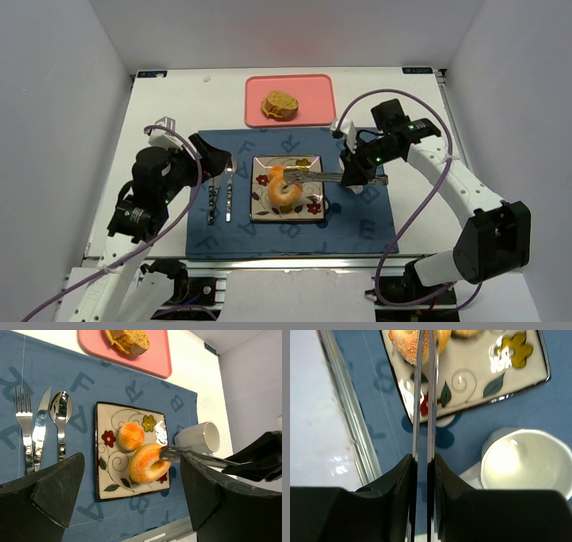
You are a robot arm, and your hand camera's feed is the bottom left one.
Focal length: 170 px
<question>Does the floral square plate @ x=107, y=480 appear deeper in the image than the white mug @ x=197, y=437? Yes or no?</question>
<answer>no</answer>
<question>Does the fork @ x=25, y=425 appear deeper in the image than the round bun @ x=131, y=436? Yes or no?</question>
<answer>no</answer>
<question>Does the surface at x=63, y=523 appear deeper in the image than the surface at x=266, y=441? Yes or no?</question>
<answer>no</answer>
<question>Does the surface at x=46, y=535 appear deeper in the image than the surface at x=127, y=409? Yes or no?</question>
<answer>no</answer>
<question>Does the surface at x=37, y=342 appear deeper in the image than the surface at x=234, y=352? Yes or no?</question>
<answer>no</answer>
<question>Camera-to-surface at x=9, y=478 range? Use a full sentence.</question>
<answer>In camera coordinates, the surface at x=9, y=478 has a depth of 27.6 centimeters.</answer>
